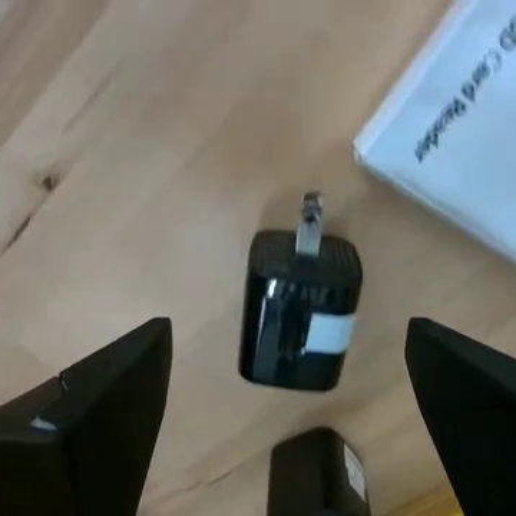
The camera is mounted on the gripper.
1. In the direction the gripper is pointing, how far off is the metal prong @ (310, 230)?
1.1 inches
